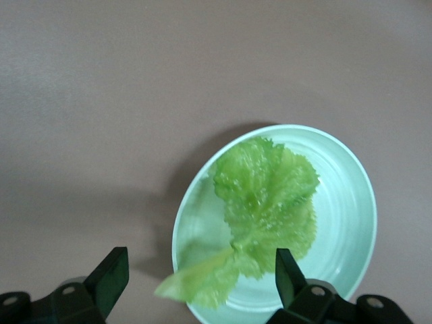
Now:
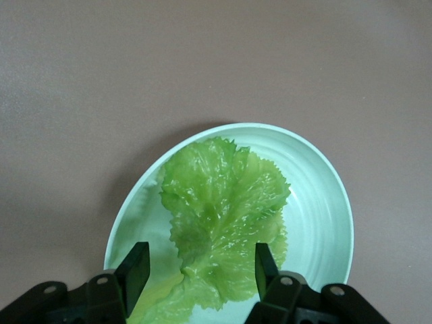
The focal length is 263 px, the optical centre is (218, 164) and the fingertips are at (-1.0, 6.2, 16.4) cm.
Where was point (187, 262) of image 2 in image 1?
[237, 238]
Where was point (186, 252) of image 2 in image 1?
[236, 230]
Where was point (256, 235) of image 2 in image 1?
[290, 218]
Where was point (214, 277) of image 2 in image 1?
[255, 253]
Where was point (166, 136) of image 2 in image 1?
[215, 135]
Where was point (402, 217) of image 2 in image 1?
[425, 203]
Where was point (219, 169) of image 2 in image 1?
[260, 163]
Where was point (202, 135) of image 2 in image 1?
[247, 136]
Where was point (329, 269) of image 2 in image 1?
[354, 249]
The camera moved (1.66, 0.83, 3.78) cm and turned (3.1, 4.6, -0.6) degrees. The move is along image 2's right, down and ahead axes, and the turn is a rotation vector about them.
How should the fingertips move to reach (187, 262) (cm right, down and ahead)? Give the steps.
Same point in image 1: (237, 238)
Lens distortion: small
With the camera's turn undone = (237, 238) rotated by (-3.1, -4.6, 0.6) degrees = (215, 253)
Parallax in x = 215 - 187 = 28 px
Pixels from centre = 215 - 218 = -3 px
Depth = (focal length × move right - pixels from centre × move ahead) / parallax = (263 × 1.66 - (-3) × 3.78) / 28 = (436.58 - (-11.34)) / 28 = 447.92 / 28 = 16.0 cm
Right of the camera = (x - centre x) × depth / focal length = (187 - 218) × 16.0 / 263 = -1.9 cm
Down from the camera = (y - centre y) × depth / focal length = (262 - 164) × 16.0 / 263 = 6.0 cm
From the fingertips = (right, down, depth) - fingertips = (-1.9, 6.0, 16.0) - (-1.0, 6.2, 16.4) = (-0.9, -0.2, -0.4) cm
Would closing now pinch that exact spot? yes
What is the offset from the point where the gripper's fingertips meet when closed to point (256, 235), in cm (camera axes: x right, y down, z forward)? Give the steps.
Same point in image 1: (290, 218)
Lens distortion: small
With the camera's turn undone = (290, 218) rotated by (-3.1, -4.6, 0.6) degrees = (268, 233)
Parallax in x = 268 - 256 = 12 px
Pixels from centre = 268 - 218 = 50 px
Depth = (focal length × move right - pixels from centre × move ahead) / parallax = (263 × 1.66 - 50 × 3.78) / 12 = (436.58 - 189) / 12 = 247.58 / 12 = 20.6 cm
Right of the camera = (x - centre x) × depth / focal length = (256 - 218) × 20.6 / 263 = 3.0 cm
Down from the camera = (y - centre y) × depth / focal length = (235 - 164) × 20.6 / 263 = 5.6 cm
From the fingertips = (right, down, depth) - fingertips = (3.0, 5.6, 20.6) - (-1.0, 6.2, 16.4) = (4.0, -0.6, 4.2) cm
Would closing now pinch that exact spot? no
